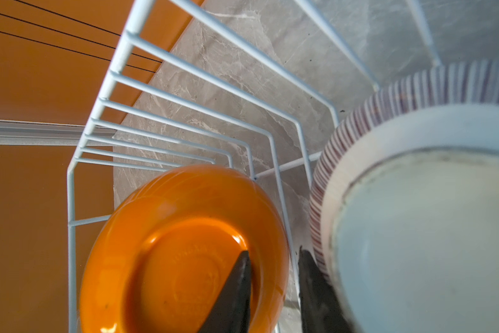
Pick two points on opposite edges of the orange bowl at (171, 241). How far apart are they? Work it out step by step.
Real size: about 8.3 cm
Edges: (92, 250), (288, 250)
Size in the image = 288 - 92 = 196 px
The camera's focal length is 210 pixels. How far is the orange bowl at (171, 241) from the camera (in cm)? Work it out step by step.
Distance from the camera = focal length * real size / size in the image = 210 * 8.3 / 196 = 8.9 cm
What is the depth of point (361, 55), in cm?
13.6
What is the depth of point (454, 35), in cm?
10.6
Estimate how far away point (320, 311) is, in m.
0.062
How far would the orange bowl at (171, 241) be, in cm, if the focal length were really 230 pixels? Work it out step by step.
Distance from the camera = focal length * real size / size in the image = 230 * 8.3 / 196 = 9.7 cm
